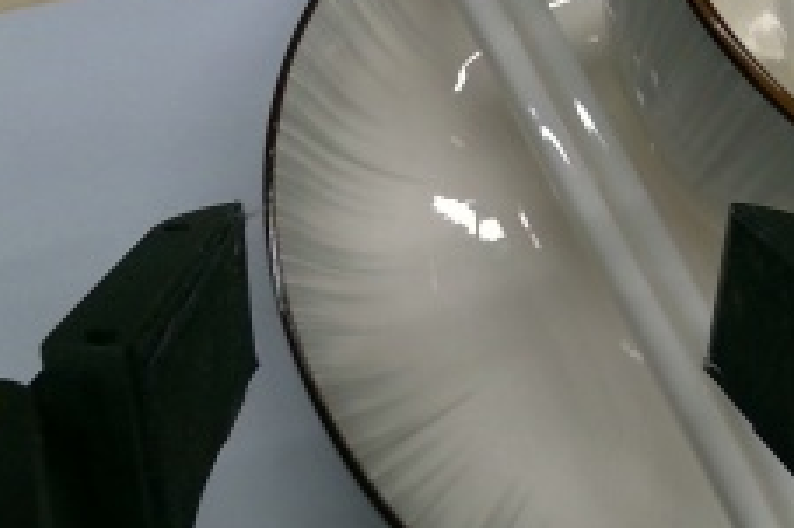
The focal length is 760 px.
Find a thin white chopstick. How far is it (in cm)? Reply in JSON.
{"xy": [708, 421], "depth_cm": 14.1}
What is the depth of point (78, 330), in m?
0.07
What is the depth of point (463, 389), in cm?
14.2
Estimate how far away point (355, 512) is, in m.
0.14
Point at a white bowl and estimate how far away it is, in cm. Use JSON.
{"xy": [491, 403], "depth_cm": 14.3}
